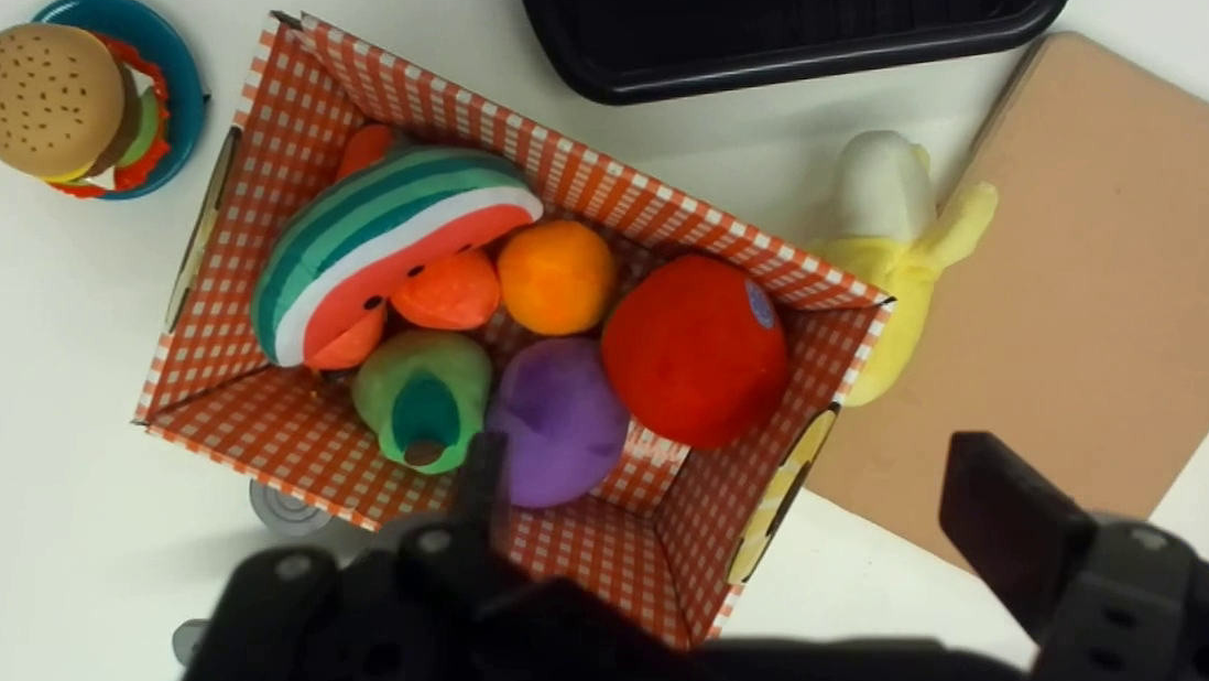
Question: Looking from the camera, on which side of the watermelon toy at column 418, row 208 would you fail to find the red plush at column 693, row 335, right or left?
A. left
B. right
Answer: A.

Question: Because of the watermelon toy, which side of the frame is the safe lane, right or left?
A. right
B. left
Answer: A.

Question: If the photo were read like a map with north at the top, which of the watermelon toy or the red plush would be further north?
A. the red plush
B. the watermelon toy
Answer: B.

